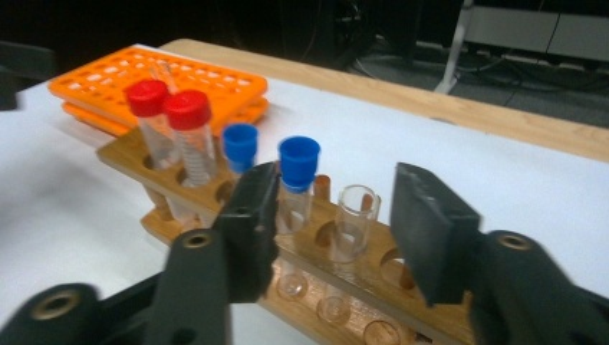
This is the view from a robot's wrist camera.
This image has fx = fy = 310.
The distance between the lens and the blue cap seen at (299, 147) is 13cm.
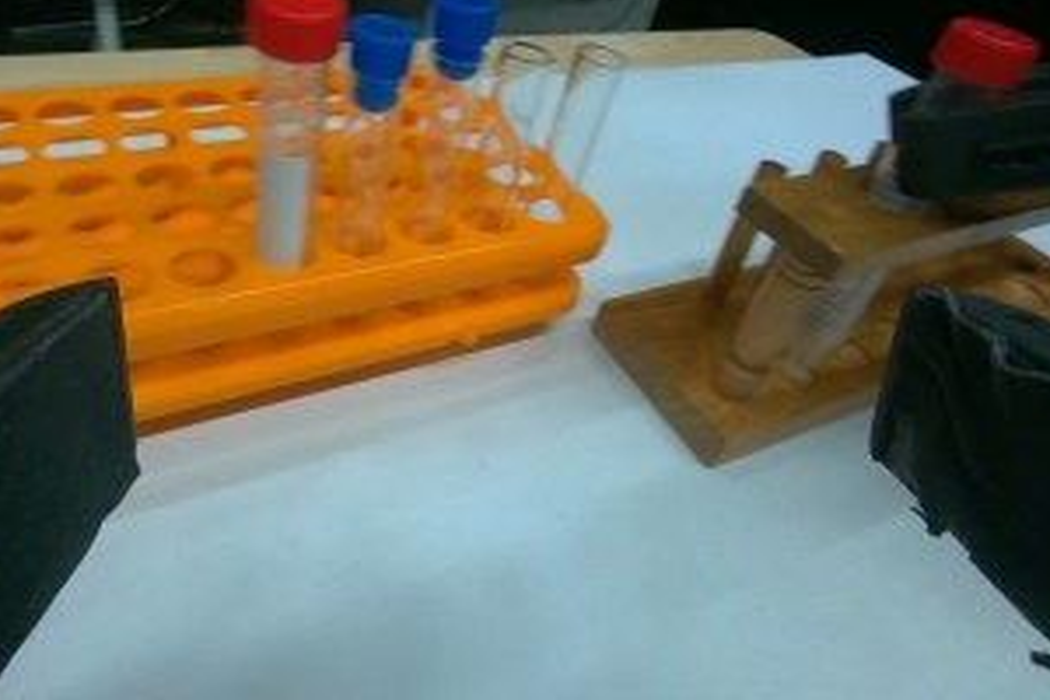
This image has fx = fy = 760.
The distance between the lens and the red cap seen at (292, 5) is 16cm.
